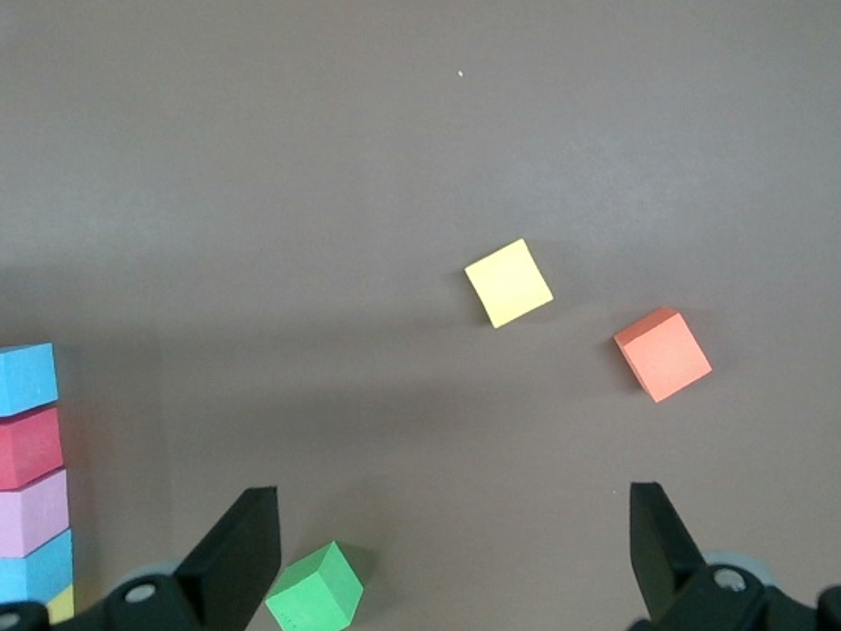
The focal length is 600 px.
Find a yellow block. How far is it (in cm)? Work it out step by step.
Location: (509, 283)
Endpoints: (494, 254), (524, 313)
Span in pixels = √((524 - 494)² + (313 - 254)²) = 66 px
Physical span ≈ 6.0 cm
Distance from the camera = focal length × physical span / span in pixels = 600 × 6.0 / 66 = 54.5 cm
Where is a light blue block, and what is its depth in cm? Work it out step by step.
Location: (26, 371)
Endpoints: (23, 347), (28, 409)
Span in pixels = √((28 - 23)² + (409 - 347)²) = 62 px
Physical span ≈ 6.0 cm
Distance from the camera = focal length × physical span / span in pixels = 600 × 6.0 / 62 = 58.1 cm
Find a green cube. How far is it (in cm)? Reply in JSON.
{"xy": [314, 597], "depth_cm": 56.0}
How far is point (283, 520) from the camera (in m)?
0.619
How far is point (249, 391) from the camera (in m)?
0.612
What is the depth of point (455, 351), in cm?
60.7
